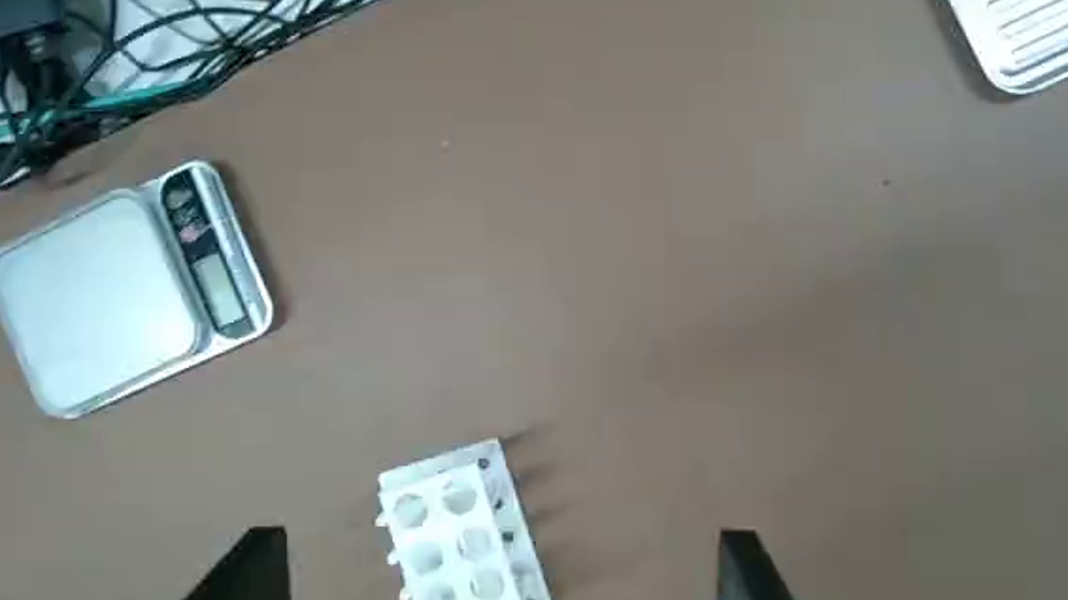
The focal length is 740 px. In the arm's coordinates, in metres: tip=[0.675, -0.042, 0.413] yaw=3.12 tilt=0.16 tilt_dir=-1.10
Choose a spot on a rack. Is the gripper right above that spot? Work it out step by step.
Rack: at (478, 585)
Where the gripper would land: (586, 375)
Gap right in the picture ≈ -0.067 m
Gap up in the picture ≈ -0.130 m
Picture right, in the arm's axes = (cos(yaw), sin(yaw)) = (cos(3.12), sin(3.12)) = (-1.000, 0.022)
Picture up, in the arm's axes = (-sin(yaw), cos(yaw)) = (-0.022, -1.000)
Move = gap right × picture right + gap up × picture up = -0.067 × (-1.000, 0.022) + (-0.130) × (-0.022, -1.000) = (0.070, 0.129) m
New position = tip + move = (0.675, -0.042) + (0.070, 0.129) = (0.745, 0.087) m
Length of the move = √(0.070² + 0.129²) = 0.147 m
Lined up (within 0.02 m)? 0.147 ≥ 0.02, so no
